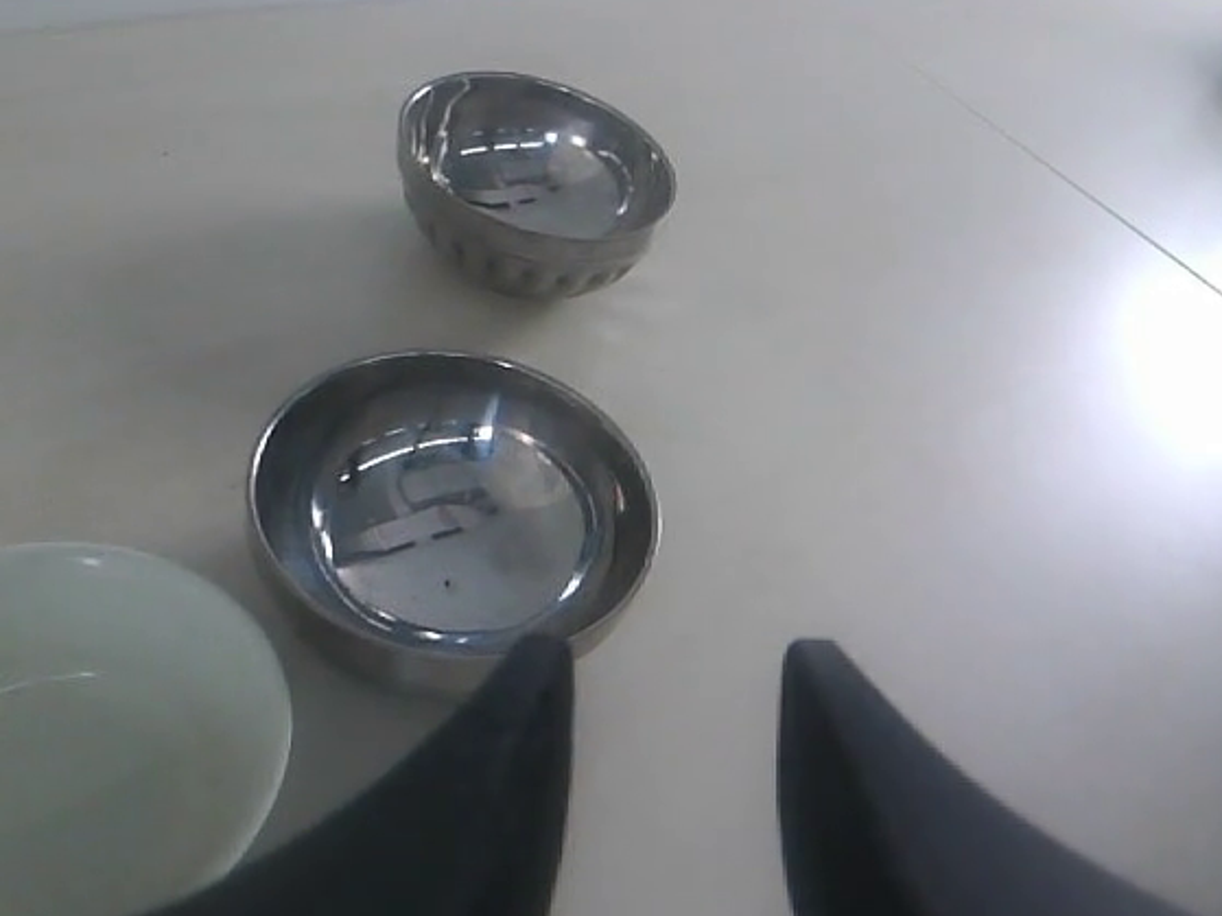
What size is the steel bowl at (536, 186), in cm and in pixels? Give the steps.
True span: about 12.8 cm
Edges: (401, 122), (645, 244)
Span in pixels = sqrt((645 - 401)^2 + (244 - 122)^2) = 273 px
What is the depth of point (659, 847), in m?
0.377
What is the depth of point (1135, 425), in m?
0.645
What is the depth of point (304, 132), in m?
0.594
